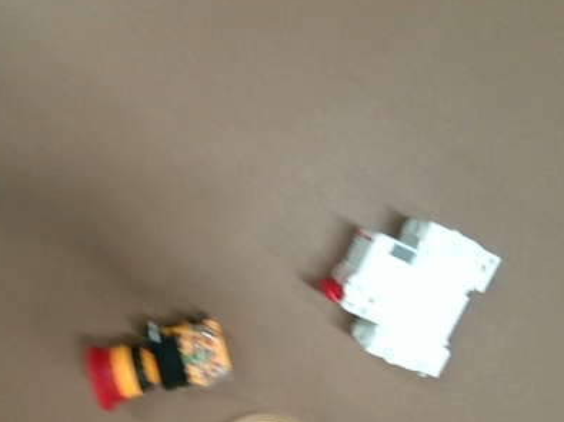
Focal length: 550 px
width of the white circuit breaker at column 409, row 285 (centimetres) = 6.9
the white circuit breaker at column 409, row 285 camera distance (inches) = 11.5
